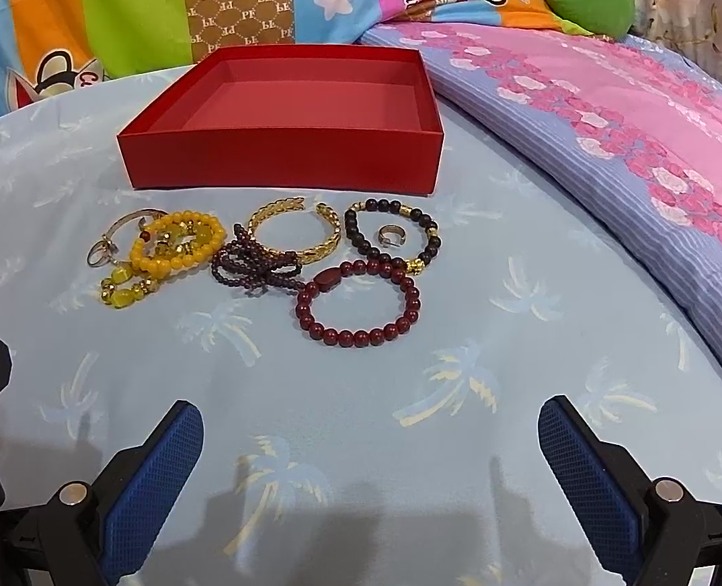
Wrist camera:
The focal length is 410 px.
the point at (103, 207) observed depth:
28.1 centimeters.
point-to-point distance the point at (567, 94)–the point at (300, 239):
35.2 centimeters.
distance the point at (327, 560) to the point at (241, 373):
9.6 centimeters.
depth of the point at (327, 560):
13.5 centimeters.
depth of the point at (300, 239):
25.8 centimeters.
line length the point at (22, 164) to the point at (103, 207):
21.0 centimeters.
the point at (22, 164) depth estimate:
34.4 centimeters.
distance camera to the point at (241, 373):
19.2 centimeters.
